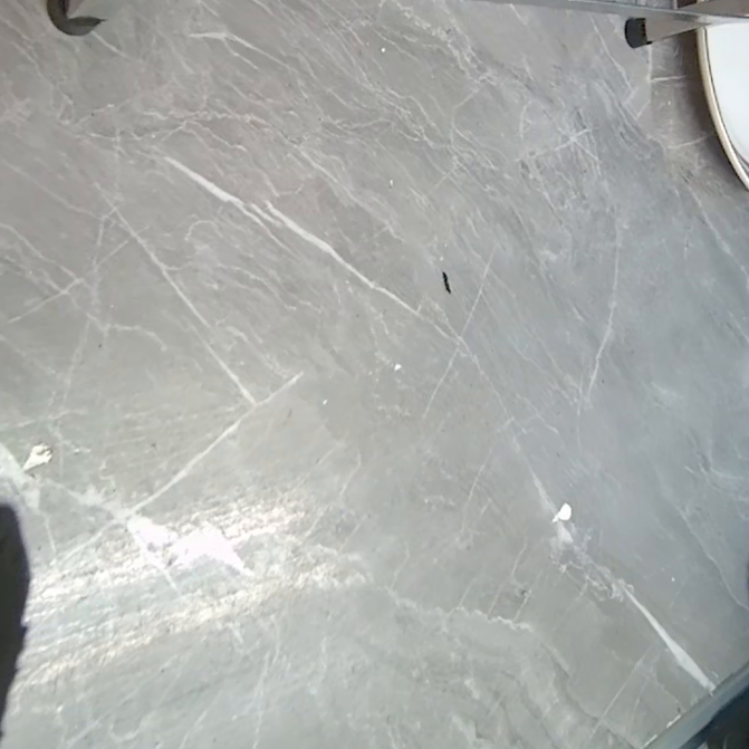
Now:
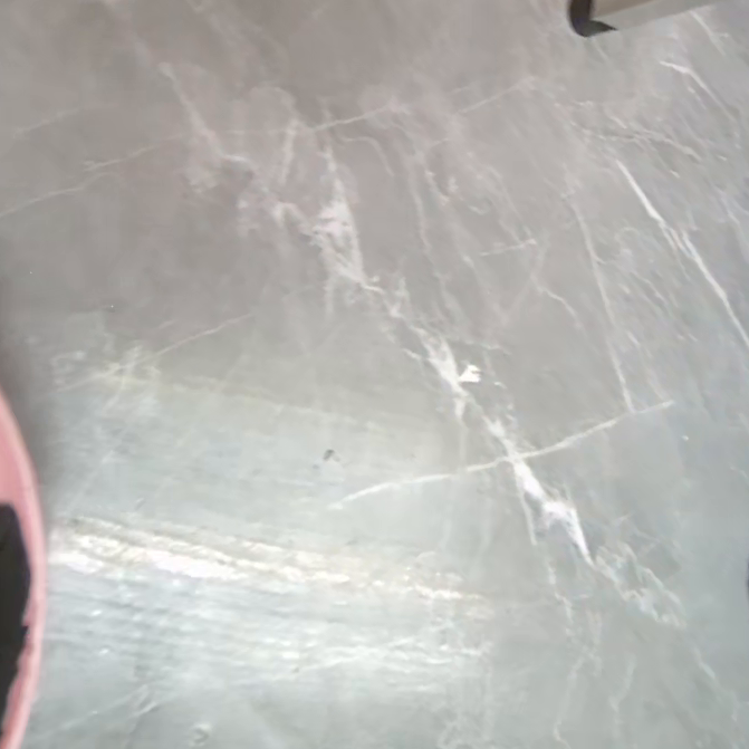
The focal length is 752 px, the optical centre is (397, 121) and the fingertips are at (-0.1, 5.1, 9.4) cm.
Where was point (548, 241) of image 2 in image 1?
[99, 273]
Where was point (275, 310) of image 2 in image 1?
out of view
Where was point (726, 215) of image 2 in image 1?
[311, 169]
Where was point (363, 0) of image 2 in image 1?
out of view
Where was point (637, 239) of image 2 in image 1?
[214, 229]
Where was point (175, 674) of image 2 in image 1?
out of view
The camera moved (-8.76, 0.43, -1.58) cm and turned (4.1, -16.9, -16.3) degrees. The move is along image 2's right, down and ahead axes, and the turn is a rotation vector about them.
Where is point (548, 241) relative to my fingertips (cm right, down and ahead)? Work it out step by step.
In image 1: (99, 273)
Lens distortion: small
Without the rotation = (99, 273) rotated by (-4.1, 16.9, 16.3) degrees = (295, 261)
Parallax in x = 295 - 548 = -253 px
Pixels from centre = 295 - 397 = -102 px
Depth = (focal length * move right - pixels from centre * move ahead) / parallax = (752 * (-8.76) - (-102) * (-1.58)) / (-253) = (-6587.52 - 161.16) / (-253) = -6748.68 / (-253) = 26.7 cm
Right of the camera ≈ 5.4 cm
Down from the camera ≈ 4.0 cm
Offset = (right, down, depth) - fingertips = (5.4, 4.0, 26.7) - (-0.1, 5.1, 9.4) = (5.5, -1.1, 17.3) cm
Would the fingertips close on that exact spot? no
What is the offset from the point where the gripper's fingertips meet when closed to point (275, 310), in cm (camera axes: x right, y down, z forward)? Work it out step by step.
In image 1: out of view, so can't triangulate
Depth by eye ≈ 23.0 cm
Right of the camera ≈ -3.7 cm
Down from the camera ≈ 5.4 cm
Offset = (right, down, depth) - fingertips = (-3.7, 5.4, 23.0) - (-0.1, 5.1, 9.4) = (-3.6, 0.3, 13.6) cm
Would the fingertips close on that exact spot? no
